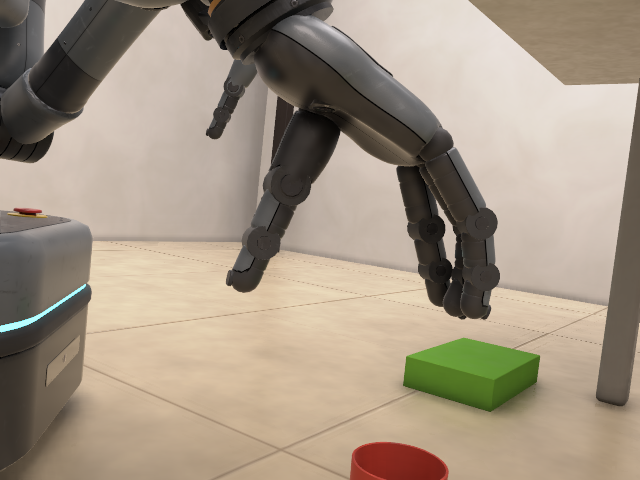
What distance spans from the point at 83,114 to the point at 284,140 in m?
2.728

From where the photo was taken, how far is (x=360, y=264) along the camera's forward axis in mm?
3123

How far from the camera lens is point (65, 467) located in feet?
2.069

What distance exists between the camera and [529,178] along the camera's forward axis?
2.655m

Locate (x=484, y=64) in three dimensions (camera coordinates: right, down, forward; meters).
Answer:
(0.770, -0.822, 2.780)

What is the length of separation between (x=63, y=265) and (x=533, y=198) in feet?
7.728

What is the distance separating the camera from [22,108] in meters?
0.732

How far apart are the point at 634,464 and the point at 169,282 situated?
1.433 m

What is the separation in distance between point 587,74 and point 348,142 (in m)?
1.696

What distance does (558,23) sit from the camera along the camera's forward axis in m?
1.243

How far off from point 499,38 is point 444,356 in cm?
211.0

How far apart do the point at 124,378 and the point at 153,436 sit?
8.99 inches

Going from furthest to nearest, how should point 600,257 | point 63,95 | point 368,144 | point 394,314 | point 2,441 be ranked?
1. point 600,257
2. point 394,314
3. point 63,95
4. point 2,441
5. point 368,144

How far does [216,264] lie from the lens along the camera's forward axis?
2.486 m

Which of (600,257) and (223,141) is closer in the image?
(600,257)

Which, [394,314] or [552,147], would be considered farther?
[552,147]

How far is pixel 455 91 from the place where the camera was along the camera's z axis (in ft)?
9.393

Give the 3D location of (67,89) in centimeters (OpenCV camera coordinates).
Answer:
(-30.2, -18.0, 71.0)

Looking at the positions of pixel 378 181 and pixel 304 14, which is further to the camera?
pixel 378 181

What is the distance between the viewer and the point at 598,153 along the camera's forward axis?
2489 millimetres

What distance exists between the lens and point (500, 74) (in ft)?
8.974

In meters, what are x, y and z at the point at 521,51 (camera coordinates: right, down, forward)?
(0.909, -0.851, 2.680)

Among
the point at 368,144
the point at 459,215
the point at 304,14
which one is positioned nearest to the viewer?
the point at 304,14
